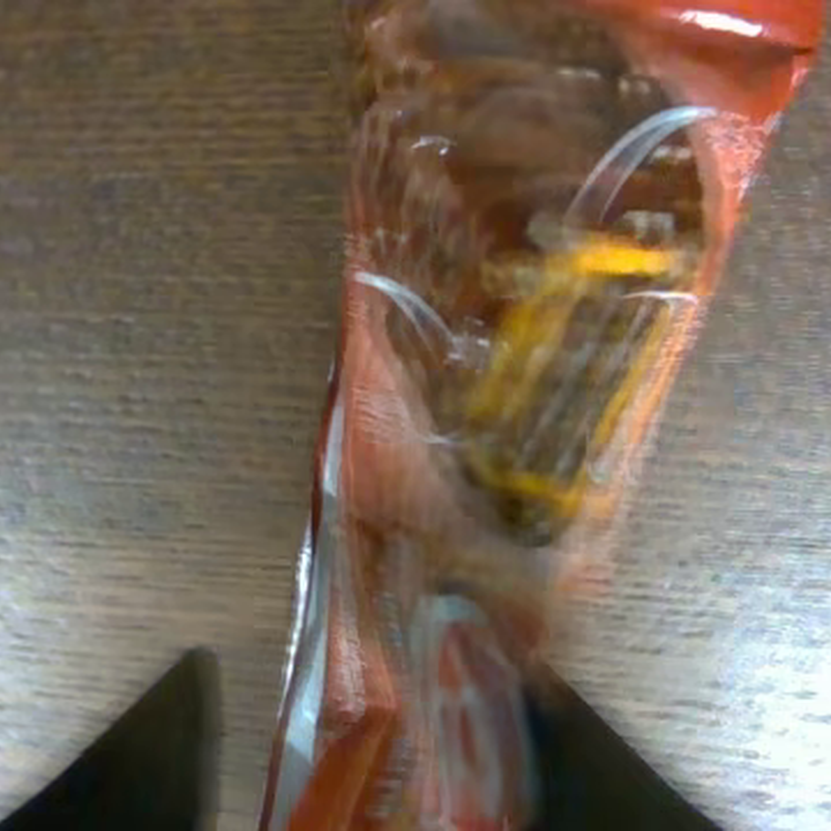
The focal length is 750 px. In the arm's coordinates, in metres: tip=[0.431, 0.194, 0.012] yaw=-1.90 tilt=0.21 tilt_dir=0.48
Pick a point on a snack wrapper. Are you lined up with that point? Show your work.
Snack wrapper: pixel (566, 118)
Where the gripper would land: (356, 687)
Error right in the image ≈ 0.020 m
Error up in the image ≈ 0.067 m
Image right, in the arm's axes = (cos(yaw), sin(yaw)) = (cos(-1.90), sin(-1.90)) = (-0.323, -0.946)
Image up, in the arm's axes = (-sin(yaw), cos(yaw)) = (0.946, -0.323)
Move = error right * image right + error up * image up = 0.020 * (-0.323, -0.946) + 0.067 * (0.946, -0.323) = (0.057, -0.041) m
Target = tip + move = (0.431, 0.194) + (0.057, -0.041) = (0.488, 0.153) m
Length of the move = sqrt(0.057^2 + (-0.041)^2) = 0.070 m
Lined up (within 0.02 m)? 0.070 >= 0.02, so no
